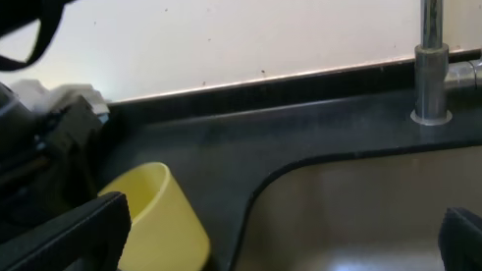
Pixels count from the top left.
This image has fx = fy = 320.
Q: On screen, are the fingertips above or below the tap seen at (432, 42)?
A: below
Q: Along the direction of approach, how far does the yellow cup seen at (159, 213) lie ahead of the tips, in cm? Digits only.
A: 9.9
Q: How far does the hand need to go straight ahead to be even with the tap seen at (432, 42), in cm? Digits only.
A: 29.3
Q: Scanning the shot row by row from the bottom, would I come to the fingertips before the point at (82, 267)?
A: no
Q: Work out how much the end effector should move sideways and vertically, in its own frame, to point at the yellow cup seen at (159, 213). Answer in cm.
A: left by 9.5, then down by 10.7
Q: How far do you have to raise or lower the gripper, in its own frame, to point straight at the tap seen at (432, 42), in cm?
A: down by 3.6
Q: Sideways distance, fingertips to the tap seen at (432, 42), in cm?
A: right by 16.5
